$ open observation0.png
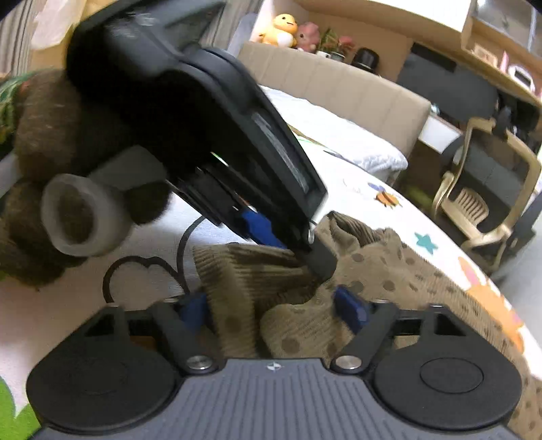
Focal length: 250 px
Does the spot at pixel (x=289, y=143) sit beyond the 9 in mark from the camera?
No.
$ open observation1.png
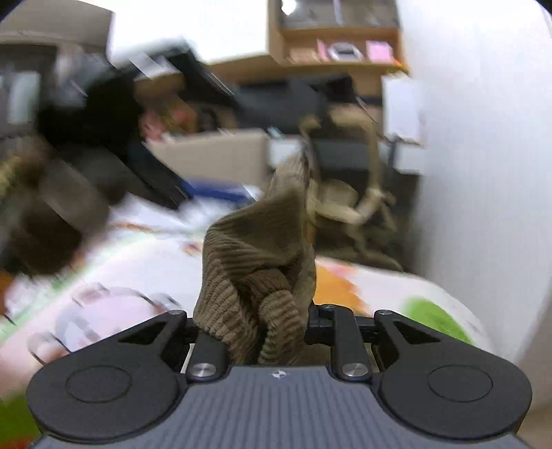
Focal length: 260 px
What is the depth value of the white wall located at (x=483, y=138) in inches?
24 in.
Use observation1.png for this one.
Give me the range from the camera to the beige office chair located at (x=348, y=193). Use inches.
48 in.
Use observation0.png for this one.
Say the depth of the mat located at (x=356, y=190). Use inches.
16 in.
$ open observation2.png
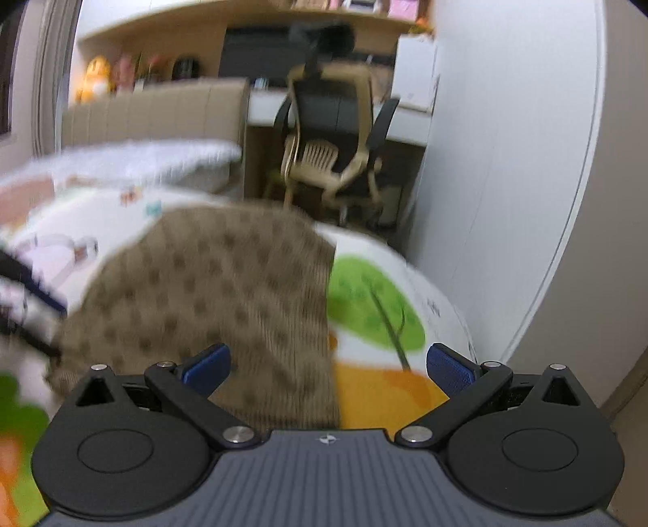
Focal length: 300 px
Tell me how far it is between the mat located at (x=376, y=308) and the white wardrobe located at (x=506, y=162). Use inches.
23 in.
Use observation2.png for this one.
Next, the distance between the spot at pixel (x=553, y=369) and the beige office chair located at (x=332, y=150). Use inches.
50 in.
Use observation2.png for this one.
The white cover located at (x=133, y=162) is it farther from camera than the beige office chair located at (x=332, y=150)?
No.
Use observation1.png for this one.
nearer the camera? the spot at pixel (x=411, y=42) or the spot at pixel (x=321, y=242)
The spot at pixel (x=411, y=42).
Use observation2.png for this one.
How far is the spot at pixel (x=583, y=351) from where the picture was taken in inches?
20 in.
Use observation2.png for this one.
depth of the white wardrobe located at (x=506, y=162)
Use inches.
24 in.
